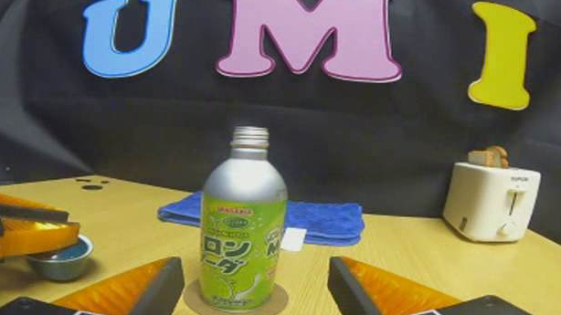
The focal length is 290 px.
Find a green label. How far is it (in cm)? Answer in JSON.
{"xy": [240, 225], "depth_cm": 20.7}
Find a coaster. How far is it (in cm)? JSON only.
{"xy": [192, 296], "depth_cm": 25.2}
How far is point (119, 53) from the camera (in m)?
0.583
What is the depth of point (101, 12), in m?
0.547
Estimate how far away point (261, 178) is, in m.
0.210
